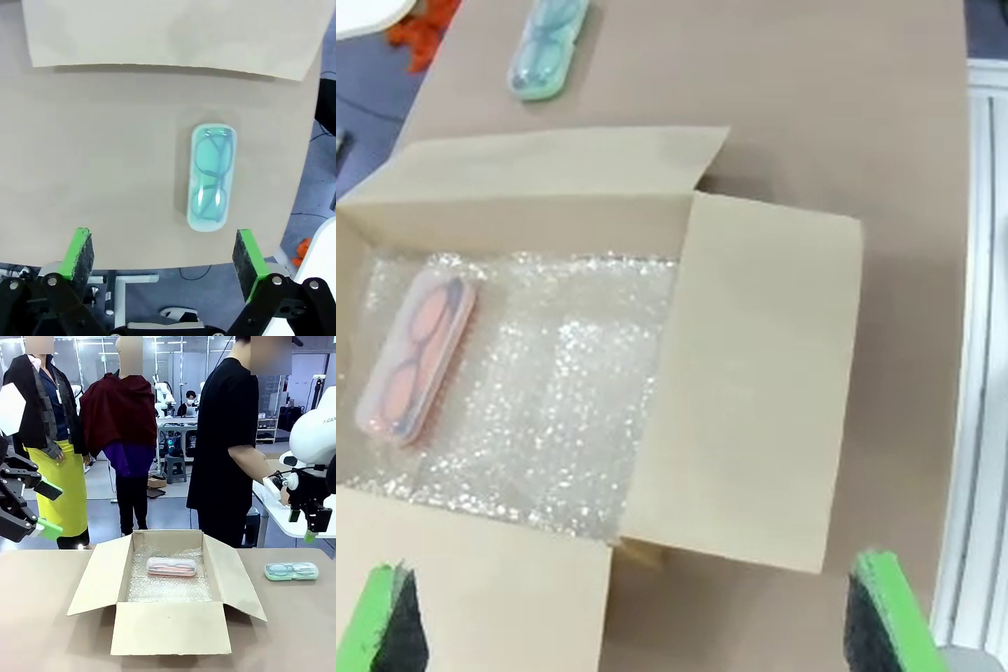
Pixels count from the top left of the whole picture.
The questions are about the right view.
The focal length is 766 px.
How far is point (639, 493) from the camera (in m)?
0.450
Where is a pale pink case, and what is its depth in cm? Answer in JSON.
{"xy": [417, 358], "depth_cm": 64.5}
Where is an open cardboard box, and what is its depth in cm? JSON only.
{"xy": [741, 378], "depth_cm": 47.1}
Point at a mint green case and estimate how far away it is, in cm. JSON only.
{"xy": [550, 39], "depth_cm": 76.6}
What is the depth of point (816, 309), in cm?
48.3
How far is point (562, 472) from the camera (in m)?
0.580
